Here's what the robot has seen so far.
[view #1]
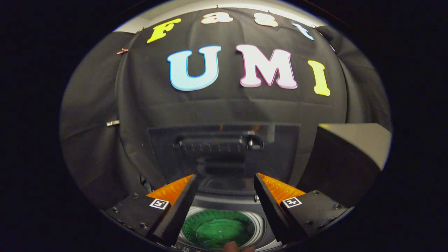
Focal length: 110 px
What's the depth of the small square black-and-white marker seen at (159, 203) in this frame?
~0.060m

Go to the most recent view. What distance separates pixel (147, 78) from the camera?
~0.525m

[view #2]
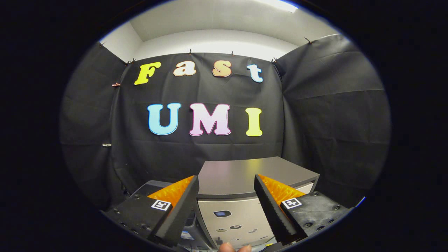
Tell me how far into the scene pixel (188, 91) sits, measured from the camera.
~0.941m

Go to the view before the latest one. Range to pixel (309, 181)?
~0.191m

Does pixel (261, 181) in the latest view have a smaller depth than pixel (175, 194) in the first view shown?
No

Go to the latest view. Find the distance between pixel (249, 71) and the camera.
~1.078m

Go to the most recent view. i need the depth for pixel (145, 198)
~0.061m

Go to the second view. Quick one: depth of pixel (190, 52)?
~0.961m

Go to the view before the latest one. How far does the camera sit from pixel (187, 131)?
~0.236m

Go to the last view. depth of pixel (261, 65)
~1.101m

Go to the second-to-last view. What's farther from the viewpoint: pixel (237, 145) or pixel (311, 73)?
Pixel (311, 73)

